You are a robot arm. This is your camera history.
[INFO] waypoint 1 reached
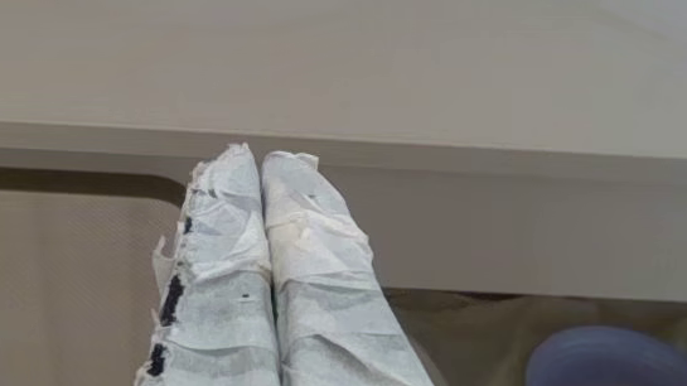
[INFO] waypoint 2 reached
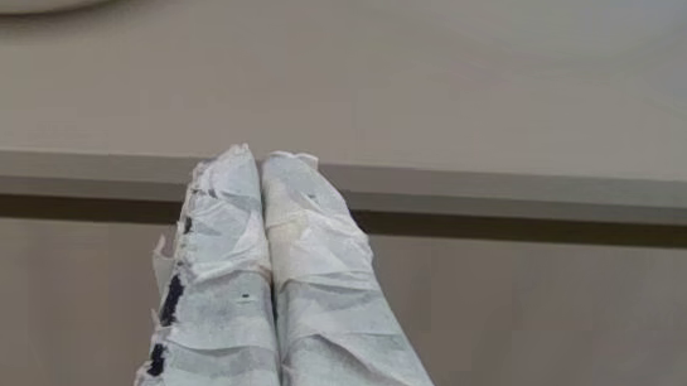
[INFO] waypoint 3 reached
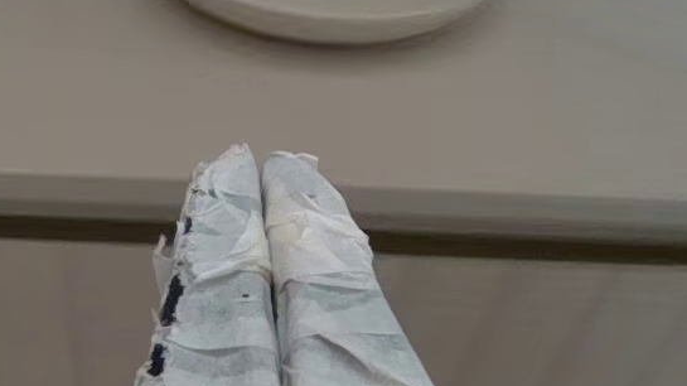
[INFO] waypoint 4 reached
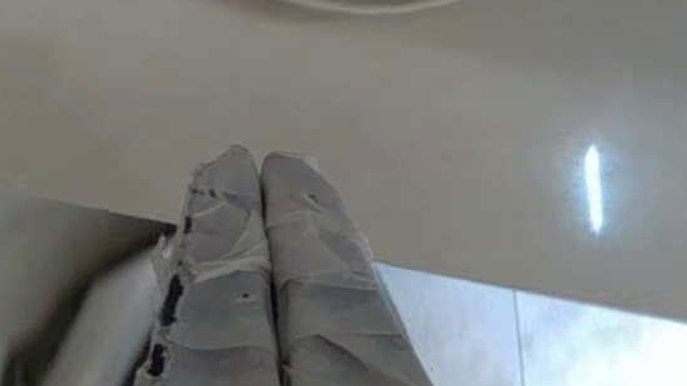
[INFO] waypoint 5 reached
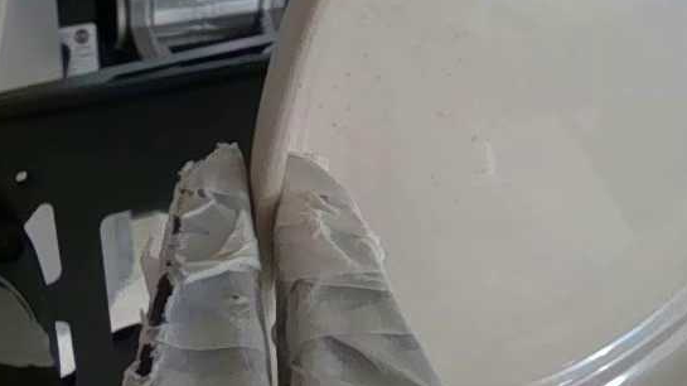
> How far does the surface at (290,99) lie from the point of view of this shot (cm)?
15.2 centimetres.
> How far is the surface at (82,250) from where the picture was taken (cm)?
28.5 centimetres.
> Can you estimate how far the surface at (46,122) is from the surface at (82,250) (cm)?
5.2 centimetres.
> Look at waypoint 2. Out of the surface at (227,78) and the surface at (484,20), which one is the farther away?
The surface at (484,20).
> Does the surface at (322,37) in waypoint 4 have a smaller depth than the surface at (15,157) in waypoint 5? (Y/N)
N.
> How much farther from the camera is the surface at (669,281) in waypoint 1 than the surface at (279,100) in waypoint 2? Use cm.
6.9 centimetres.
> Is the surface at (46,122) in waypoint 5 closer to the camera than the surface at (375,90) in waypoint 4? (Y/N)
Y.
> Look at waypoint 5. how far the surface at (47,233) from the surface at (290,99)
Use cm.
16.3 centimetres.
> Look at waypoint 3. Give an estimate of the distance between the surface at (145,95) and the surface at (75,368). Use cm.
13.9 centimetres.
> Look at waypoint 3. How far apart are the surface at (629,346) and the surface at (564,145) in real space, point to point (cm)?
10.7 centimetres.
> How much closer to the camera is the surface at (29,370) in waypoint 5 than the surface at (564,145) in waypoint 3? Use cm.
18.1 centimetres.
